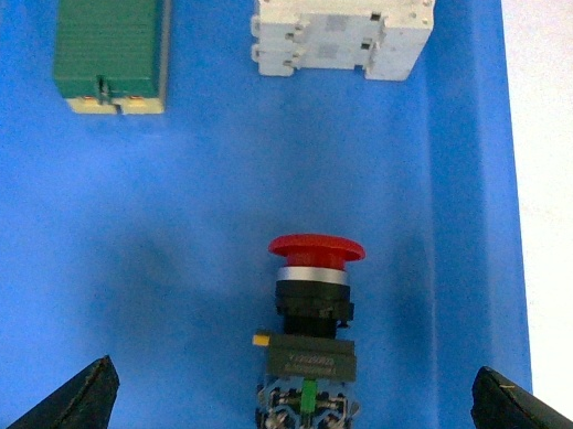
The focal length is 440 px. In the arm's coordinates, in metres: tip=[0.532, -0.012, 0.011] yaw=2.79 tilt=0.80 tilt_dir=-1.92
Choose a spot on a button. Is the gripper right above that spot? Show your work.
Button: at (309, 331)
Spot straight below the gripper: (270, 373)
Gap right in the image ≈ 0.015 m
Gap up in the image ≈ 0.015 m
Image right, in the arm's axes = (cos(yaw), sin(yaw)) = (cos(2.79), sin(2.79)) = (-0.939, 0.344)
Image up, in the arm's axes = (-sin(yaw), cos(yaw)) = (-0.344, -0.939)
Move = gap right × image right + gap up × image up = 0.015 × (-0.939, 0.344) + 0.015 × (-0.344, -0.939) = (-0.019, -0.009) m
Goal = tip + move = (0.532, -0.012) + (-0.019, -0.009) = (0.513, -0.021) m
Distance to move = √((-0.019)² + (-0.009)²) = 0.021 m
Lined up (within 0.02 m)? 0.021 ≥ 0.02, so no
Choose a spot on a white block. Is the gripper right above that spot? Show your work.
White block: at (341, 39)
Spot straight below the gripper: (270, 373)
Gap right in the image ≈ 0.031 m
Gap up in the image ≈ 0.145 m
Image right, in the arm's axes = (cos(yaw), sin(yaw)) = (cos(2.79), sin(2.79)) = (-0.939, 0.344)
Image up, in the arm's axes = (-sin(yaw), cos(yaw)) = (-0.344, -0.939)
Move = gap right × image right + gap up × image up = 0.031 × (-0.939, 0.344) + 0.145 × (-0.344, -0.939) = (-0.079, -0.125) m
Goal = tip + move = (0.532, -0.012) + (-0.079, -0.125) = (0.453, -0.137) m
Distance to move = √((-0.079)² + (-0.125)²) = 0.148 m
Lined up (within 0.02 m)? 0.148 ≥ 0.02, so no
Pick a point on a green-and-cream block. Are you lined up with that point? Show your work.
Green-and-cream block: at (110, 54)
Spot straight below the gripper: (270, 373)
Gap right in the image ≈ -0.068 m
Gap up in the image ≈ 0.130 m
Image right, in the arm's axes = (cos(yaw), sin(yaw)) = (cos(2.79), sin(2.79)) = (-0.939, 0.344)
Image up, in the arm's axes = (-sin(yaw), cos(yaw)) = (-0.344, -0.939)
Move = gap right × image right + gap up × image up = -0.068 × (-0.939, 0.344) + 0.130 × (-0.344, -0.939) = (0.019, -0.145) m
Goal = tip + move = (0.532, -0.012) + (0.019, -0.145) = (0.551, -0.157) m
Distance to move = √(0.019² + (-0.145)²) = 0.146 m
Lined up (within 0.02 m)? 0.146 ≥ 0.02, so no
